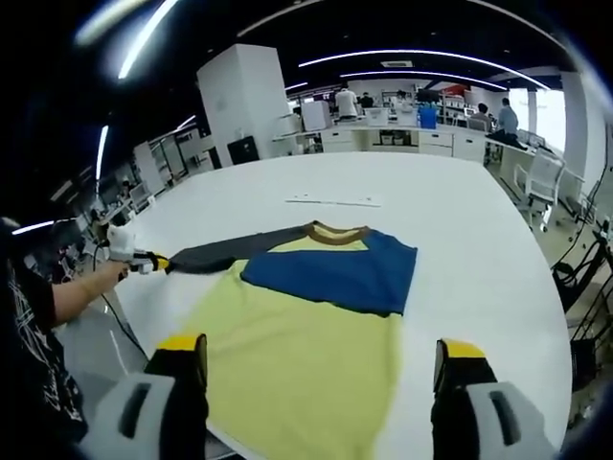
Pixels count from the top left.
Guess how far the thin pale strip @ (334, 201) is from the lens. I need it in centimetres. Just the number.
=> 56.2
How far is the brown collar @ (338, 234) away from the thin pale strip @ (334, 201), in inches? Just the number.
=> 6.6
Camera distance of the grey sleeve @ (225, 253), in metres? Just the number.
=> 0.443
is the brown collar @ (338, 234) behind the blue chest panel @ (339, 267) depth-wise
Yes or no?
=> yes
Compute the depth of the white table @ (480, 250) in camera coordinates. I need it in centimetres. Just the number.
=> 30.8
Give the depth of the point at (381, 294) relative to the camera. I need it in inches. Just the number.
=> 11.1
